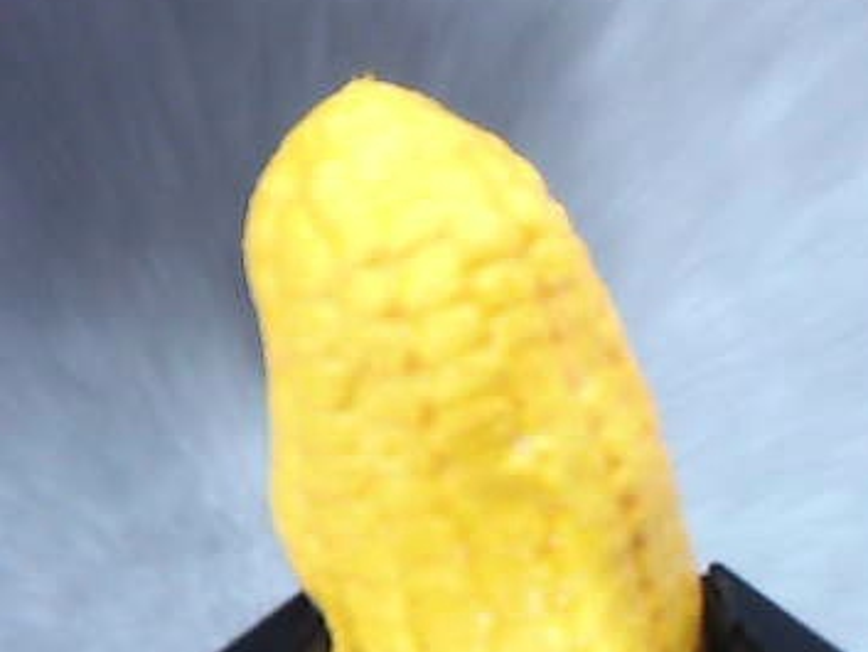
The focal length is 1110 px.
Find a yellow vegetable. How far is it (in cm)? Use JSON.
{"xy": [478, 517], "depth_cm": 10.6}
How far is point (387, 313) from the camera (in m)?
0.103
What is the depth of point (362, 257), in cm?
10.3
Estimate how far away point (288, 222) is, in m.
0.107
